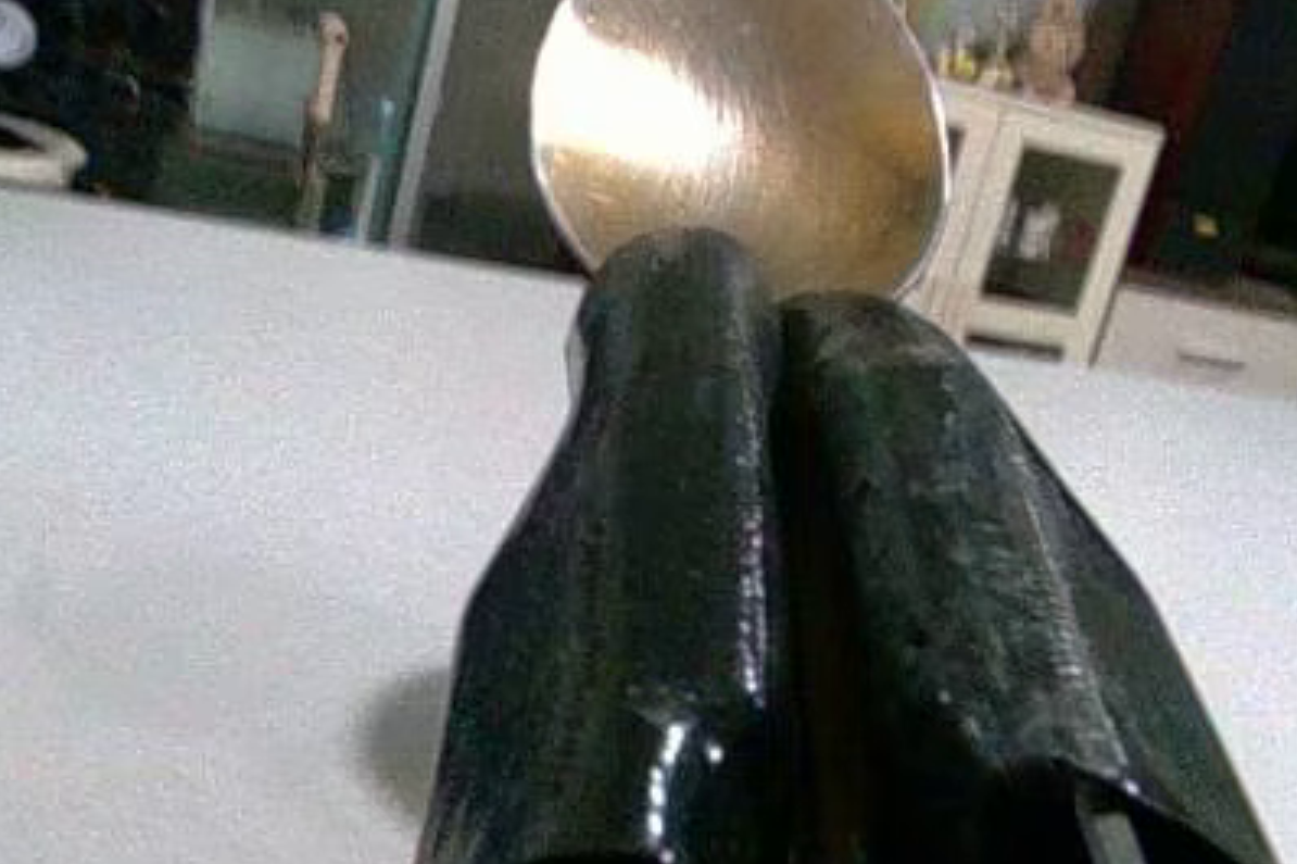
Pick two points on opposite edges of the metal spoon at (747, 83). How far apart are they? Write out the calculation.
Physical size ≈ 4.1 cm
Opposite edges: (536, 59), (941, 105)
Size in pixels = √((941 - 536)² + (105 - 59)²) = 408 px
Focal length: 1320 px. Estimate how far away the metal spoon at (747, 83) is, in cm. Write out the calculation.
Distance = focal length × physical size / size in pixels = 1320 × 4.1 / 408 = 13.3 cm
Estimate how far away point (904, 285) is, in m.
0.125
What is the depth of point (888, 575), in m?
0.063
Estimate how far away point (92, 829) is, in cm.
28.5
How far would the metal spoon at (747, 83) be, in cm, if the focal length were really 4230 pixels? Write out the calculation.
Distance = focal length × physical size / size in pixels = 4230 × 4.1 / 408 = 42.5 cm
